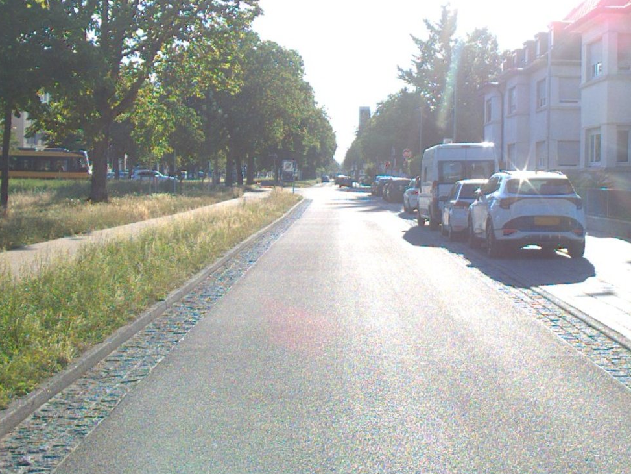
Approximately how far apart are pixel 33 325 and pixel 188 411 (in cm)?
246

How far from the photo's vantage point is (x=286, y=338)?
10.2 m

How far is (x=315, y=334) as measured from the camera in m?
10.2

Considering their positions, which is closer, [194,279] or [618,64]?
[194,279]

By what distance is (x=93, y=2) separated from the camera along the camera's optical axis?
3179 centimetres

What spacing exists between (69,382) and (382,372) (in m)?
2.40

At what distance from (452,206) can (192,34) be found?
11450 mm

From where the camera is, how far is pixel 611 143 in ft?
118

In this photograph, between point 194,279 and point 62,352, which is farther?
point 194,279

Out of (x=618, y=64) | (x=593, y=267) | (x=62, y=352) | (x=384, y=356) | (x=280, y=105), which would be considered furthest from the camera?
(x=280, y=105)

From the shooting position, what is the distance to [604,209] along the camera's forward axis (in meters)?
29.3

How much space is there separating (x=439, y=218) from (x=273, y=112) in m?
44.1

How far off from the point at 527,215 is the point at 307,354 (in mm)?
11250

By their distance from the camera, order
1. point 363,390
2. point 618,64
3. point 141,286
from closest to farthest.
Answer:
point 363,390 < point 141,286 < point 618,64

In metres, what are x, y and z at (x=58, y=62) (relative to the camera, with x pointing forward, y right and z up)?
(24.73, -6.04, 3.92)

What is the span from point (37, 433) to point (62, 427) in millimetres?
151

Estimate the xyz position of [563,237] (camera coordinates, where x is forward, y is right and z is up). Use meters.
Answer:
(19.76, 4.71, -0.02)

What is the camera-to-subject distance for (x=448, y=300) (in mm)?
13255

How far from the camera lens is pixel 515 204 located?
19.8 meters

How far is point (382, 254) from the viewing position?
66.2 feet

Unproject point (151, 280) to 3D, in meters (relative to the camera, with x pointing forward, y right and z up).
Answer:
(13.61, -2.10, -0.52)

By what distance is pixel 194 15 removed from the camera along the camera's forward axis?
32.0m

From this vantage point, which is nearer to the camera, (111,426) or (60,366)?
(111,426)
